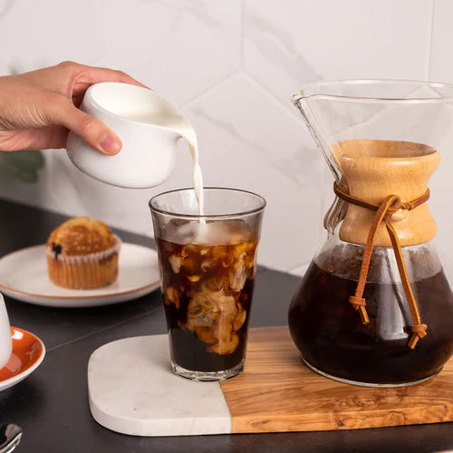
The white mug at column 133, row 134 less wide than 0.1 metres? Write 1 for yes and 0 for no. 1
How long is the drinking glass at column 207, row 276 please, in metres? close to 0.141 metres
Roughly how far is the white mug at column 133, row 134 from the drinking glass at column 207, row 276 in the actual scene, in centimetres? It's about 11.6 centimetres.
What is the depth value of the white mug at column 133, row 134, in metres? Looks like 0.810 metres.
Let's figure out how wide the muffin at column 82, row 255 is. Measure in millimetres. I'd say 68 millimetres.
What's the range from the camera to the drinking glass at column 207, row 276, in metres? 0.809 metres or so.
